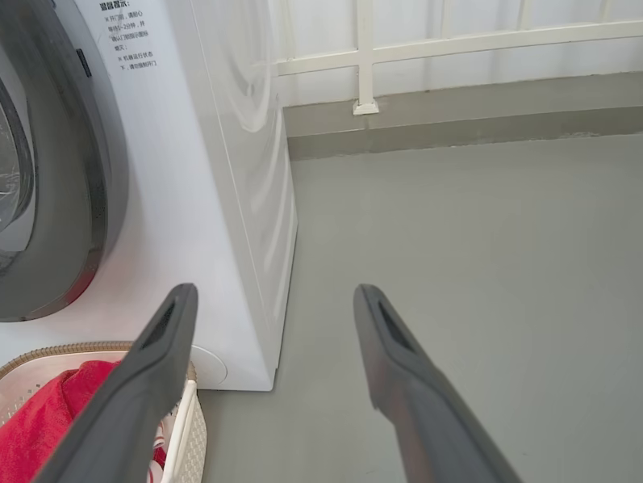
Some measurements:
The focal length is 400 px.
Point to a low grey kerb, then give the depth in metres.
513,114, 1.22 m
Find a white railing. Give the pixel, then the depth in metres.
473,44, 1.28 m
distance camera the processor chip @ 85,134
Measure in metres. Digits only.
no processor chip in view
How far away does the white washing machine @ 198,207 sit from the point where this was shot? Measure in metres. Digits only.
0.39
